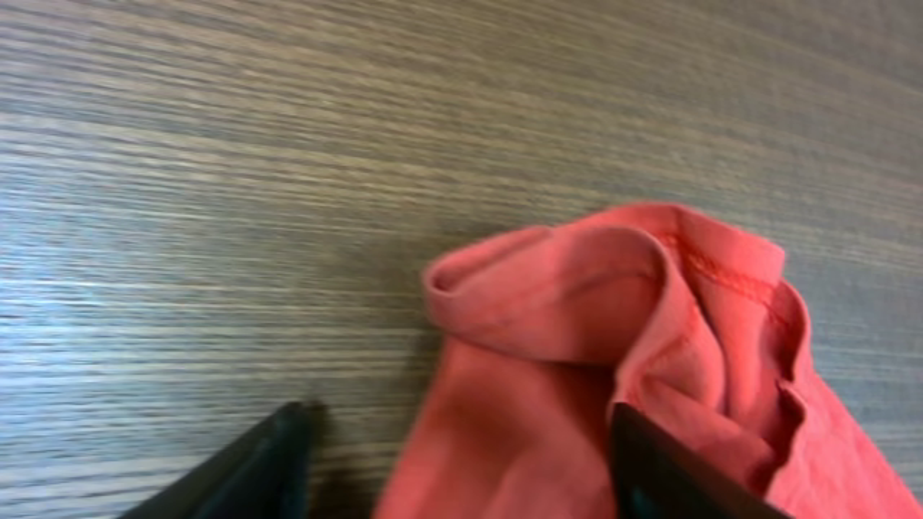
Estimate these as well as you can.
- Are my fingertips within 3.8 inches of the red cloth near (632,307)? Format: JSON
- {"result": true}
